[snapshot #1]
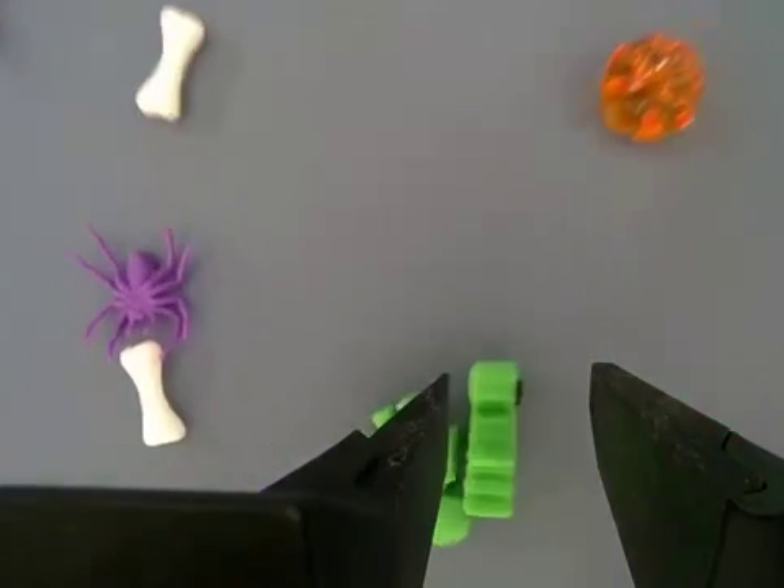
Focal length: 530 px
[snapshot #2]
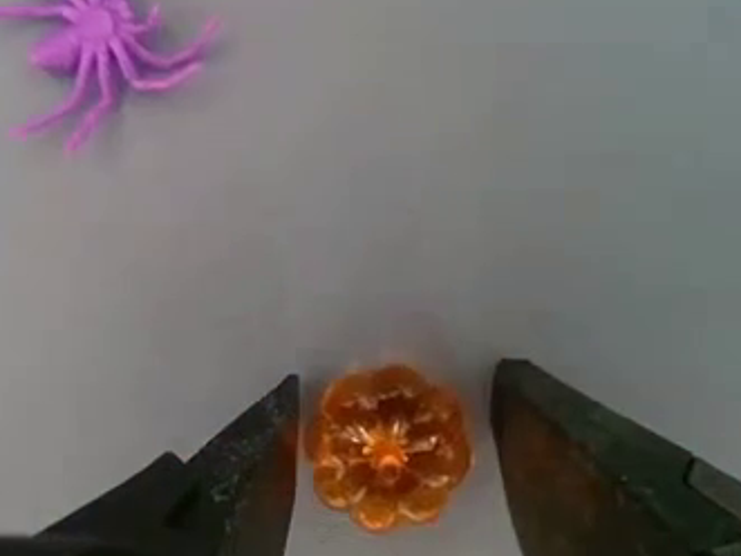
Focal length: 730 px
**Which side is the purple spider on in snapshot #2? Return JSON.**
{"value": "left"}

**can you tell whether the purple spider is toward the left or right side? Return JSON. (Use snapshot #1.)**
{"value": "left"}

